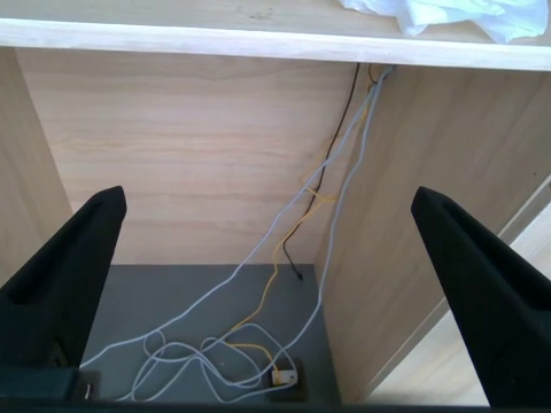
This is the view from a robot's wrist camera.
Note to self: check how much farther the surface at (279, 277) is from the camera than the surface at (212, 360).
186 mm farther.
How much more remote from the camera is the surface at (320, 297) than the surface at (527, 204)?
Close to 717 mm.
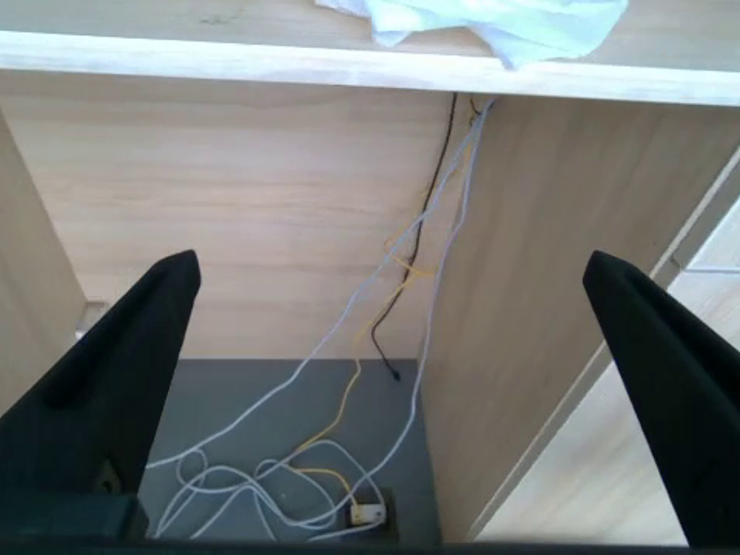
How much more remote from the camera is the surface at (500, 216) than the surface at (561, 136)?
Close to 160 mm.
